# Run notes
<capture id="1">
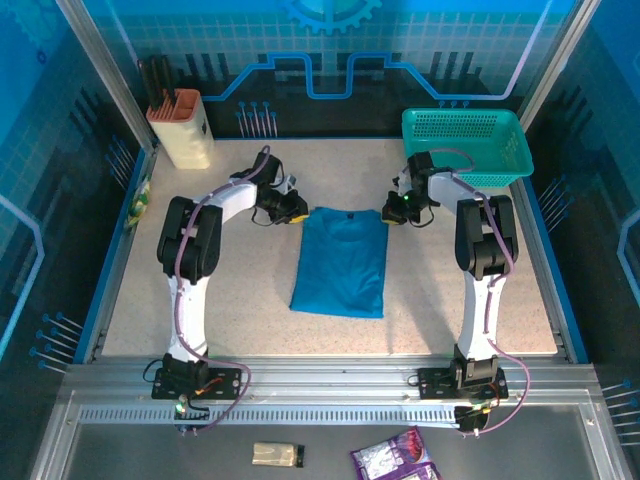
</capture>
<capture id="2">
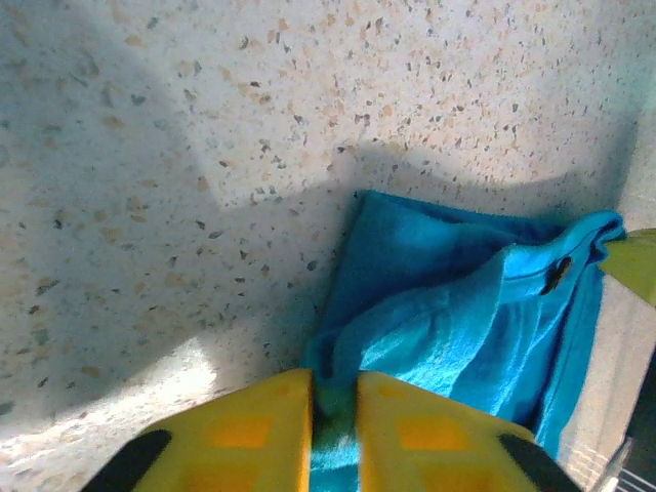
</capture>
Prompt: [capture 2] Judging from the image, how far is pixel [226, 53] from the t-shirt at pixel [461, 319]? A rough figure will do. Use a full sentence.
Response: The Euclidean distance from pixel [226, 53] to the t-shirt at pixel [461, 319] measures 93 mm.

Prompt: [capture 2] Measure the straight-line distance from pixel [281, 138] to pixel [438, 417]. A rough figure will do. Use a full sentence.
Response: Taking depth into account, pixel [281, 138] and pixel [438, 417] are 70 mm apart.

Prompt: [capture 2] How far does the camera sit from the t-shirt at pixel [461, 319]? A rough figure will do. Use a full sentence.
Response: The image puts the t-shirt at pixel [461, 319] at a depth of 117 mm.

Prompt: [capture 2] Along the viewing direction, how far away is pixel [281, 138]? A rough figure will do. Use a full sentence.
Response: The image puts pixel [281, 138] at a depth of 97 mm.

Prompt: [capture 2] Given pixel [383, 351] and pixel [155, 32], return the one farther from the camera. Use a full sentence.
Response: Between pixel [383, 351] and pixel [155, 32], the object deeper in the scene is pixel [383, 351].

